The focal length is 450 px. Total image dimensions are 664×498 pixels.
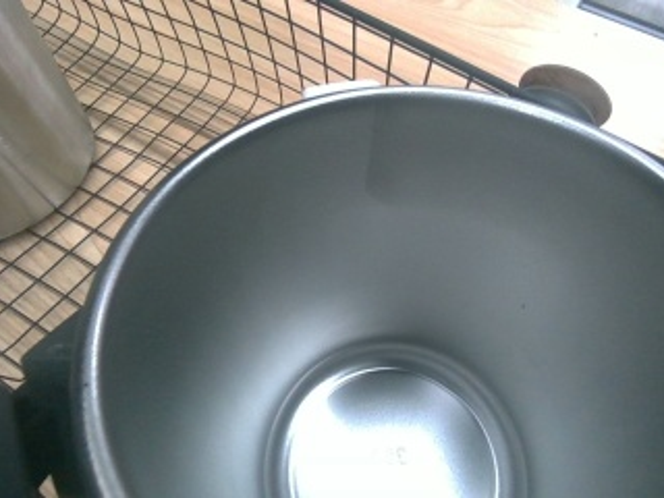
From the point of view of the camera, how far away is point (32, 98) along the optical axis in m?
0.156

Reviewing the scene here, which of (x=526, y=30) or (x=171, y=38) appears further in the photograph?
(x=526, y=30)

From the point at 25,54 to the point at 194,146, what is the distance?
0.069 metres

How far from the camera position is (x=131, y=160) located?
0.654 feet

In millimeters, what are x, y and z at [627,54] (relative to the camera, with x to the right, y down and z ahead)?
(175, -115, 256)

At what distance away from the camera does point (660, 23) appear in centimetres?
134.3

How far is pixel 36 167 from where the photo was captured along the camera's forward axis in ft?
0.549

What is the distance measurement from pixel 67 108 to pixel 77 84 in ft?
0.195

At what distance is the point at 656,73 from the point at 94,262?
306 mm

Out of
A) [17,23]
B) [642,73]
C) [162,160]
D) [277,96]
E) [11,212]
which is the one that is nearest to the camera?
[17,23]

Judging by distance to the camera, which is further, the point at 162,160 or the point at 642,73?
the point at 642,73

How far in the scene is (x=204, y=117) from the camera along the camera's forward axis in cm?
21.4

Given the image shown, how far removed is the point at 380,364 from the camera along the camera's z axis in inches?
5.47

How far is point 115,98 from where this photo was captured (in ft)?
0.713

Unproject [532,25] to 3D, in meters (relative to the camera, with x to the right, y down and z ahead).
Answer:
(0.121, -0.135, 0.265)

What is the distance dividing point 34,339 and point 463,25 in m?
0.263

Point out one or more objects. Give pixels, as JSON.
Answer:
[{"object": "steel cup", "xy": [436, 312]}, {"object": "small round wooden knob", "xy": [565, 94]}]

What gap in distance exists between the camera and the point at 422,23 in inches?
10.17
